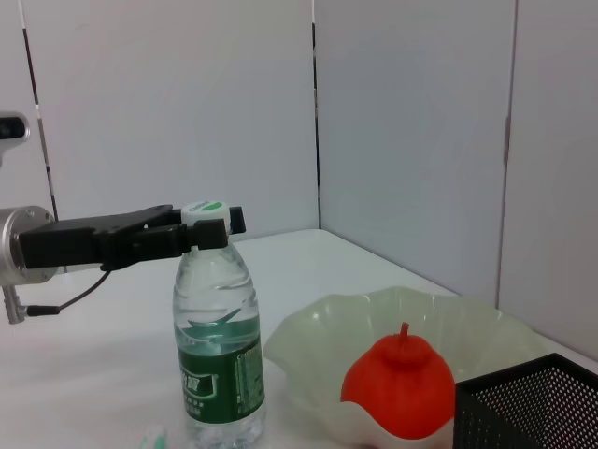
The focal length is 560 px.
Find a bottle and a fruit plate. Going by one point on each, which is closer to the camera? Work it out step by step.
Bottle: pixel (215, 301), depth ≈ 38.9 cm
Fruit plate: pixel (316, 343), depth ≈ 50.6 cm
Comparison: 38.9 < 50.6
Answer: bottle
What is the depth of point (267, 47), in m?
0.84
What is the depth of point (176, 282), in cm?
39.7
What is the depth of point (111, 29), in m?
0.75
